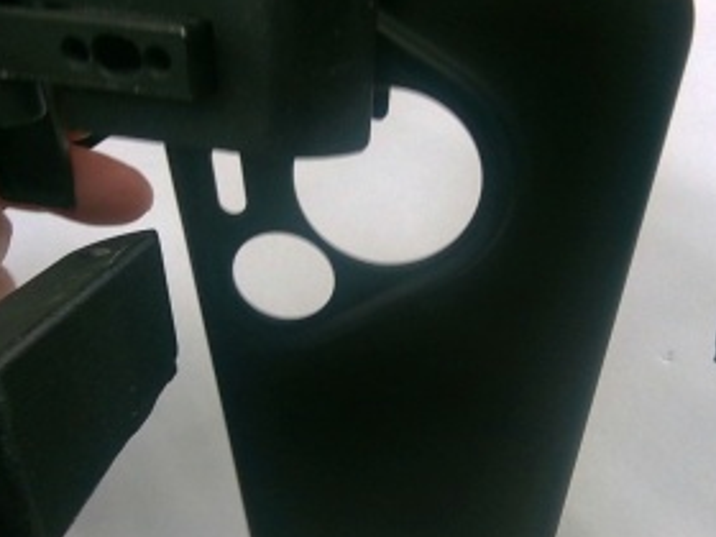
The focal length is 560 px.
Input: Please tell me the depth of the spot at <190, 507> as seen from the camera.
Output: about 0.232 m
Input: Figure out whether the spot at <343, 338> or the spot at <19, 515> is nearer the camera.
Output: the spot at <19, 515>
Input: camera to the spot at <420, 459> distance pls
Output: about 0.119 m
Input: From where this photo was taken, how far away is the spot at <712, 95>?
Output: about 0.265 m
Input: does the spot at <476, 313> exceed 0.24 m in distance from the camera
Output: no
